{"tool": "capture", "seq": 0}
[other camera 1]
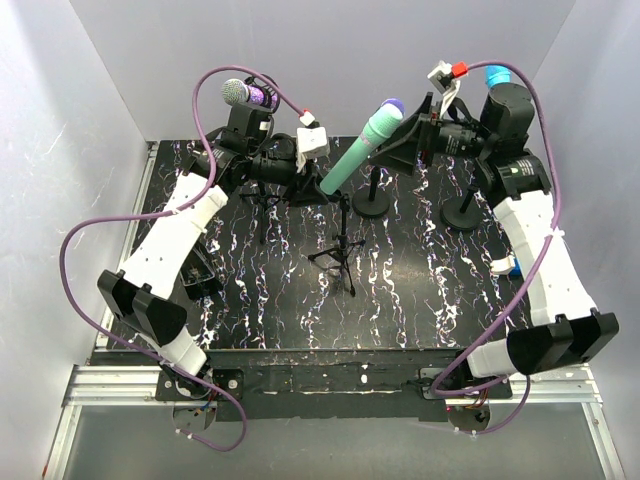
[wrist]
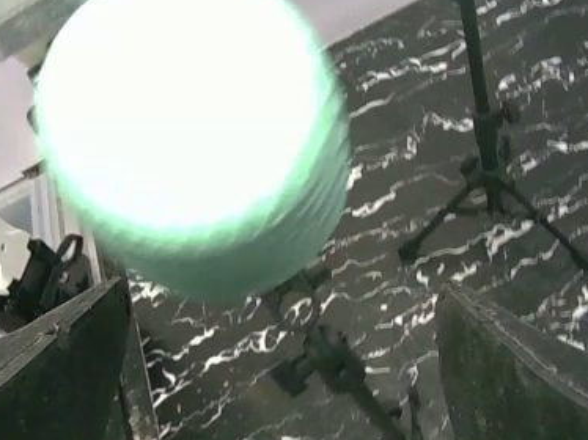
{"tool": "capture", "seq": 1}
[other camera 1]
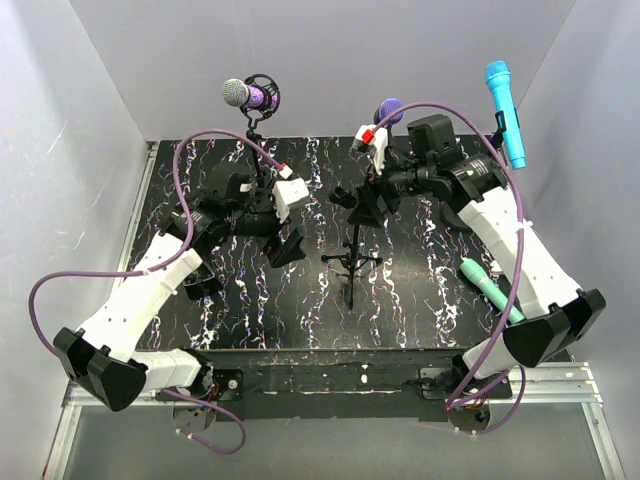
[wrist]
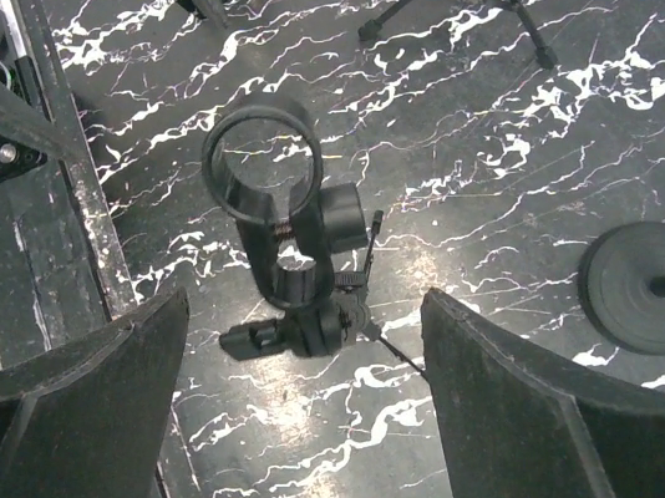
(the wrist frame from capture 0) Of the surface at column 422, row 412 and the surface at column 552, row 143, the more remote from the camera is the surface at column 552, row 143.
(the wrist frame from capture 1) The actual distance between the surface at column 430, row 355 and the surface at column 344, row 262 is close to 0.312 m.
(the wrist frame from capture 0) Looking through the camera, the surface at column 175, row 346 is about 0.670 m away.
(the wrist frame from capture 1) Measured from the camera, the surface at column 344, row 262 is 0.451 m away.
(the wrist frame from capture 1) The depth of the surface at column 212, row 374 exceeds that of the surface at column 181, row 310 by 0.307 m.
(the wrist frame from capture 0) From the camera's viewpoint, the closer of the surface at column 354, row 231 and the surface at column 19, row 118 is the surface at column 354, row 231.
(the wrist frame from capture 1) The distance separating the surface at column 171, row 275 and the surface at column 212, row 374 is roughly 0.101 m.
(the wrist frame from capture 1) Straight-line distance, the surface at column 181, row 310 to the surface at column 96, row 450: 0.061 m.
